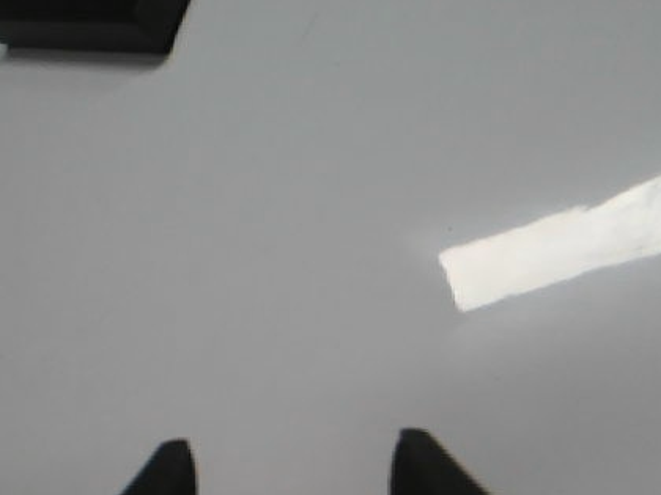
What's the depth to point (274, 228)? Use mm. No need to be exact.
331 millimetres

Check if point (579, 192) is closer to camera than point (400, 73). Reply YES or NO.
YES

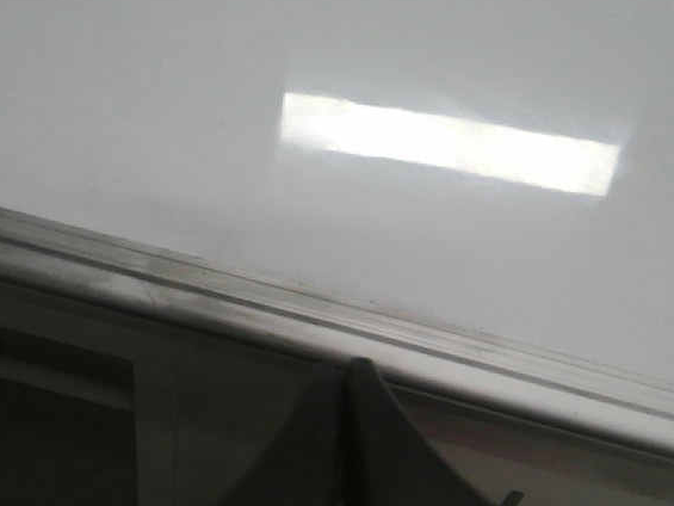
What's the depth to point (662, 63)? Use mm. No need to be exact.
215 millimetres

